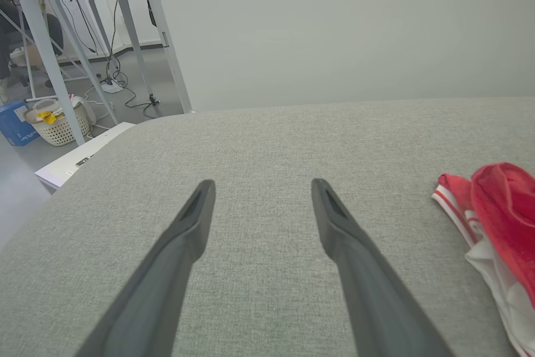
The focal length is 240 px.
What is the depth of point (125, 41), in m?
2.470
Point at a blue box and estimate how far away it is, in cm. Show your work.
Position in the image: (17, 129)
Endpoints: (5, 104), (24, 144)
Apparent size = √((24 - 5)² + (144 - 104)²) = 44 px
Physical size ≈ 21.0 cm
Depth = focal length × physical size / apparent size = 240 × 21.0 / 44 = 114.5 cm
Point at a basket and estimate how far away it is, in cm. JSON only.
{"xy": [54, 132], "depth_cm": 108.0}
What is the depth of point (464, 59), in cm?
46.2
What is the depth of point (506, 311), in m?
0.129
